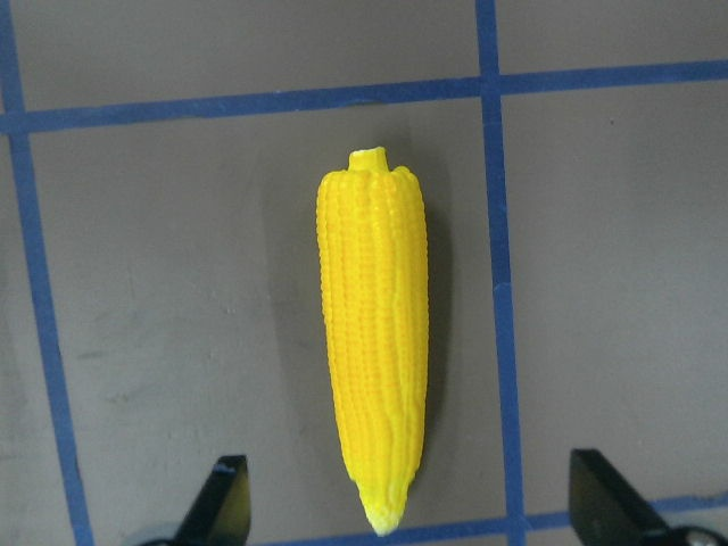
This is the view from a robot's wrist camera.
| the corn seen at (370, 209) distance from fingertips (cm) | 11 |
